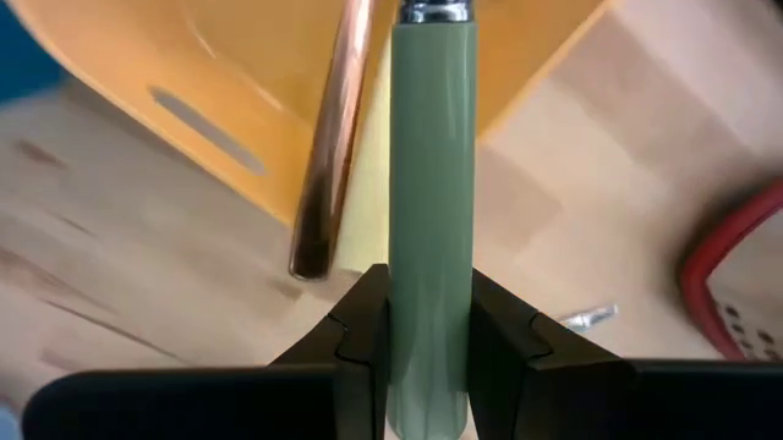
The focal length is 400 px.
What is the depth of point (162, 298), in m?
0.235
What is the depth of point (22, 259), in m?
0.220
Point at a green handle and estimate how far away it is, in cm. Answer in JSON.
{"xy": [431, 281], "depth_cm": 8.0}
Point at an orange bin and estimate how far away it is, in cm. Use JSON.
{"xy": [245, 73], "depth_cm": 19.1}
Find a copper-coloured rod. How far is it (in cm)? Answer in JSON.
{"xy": [333, 146], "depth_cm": 13.1}
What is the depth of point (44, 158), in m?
0.201
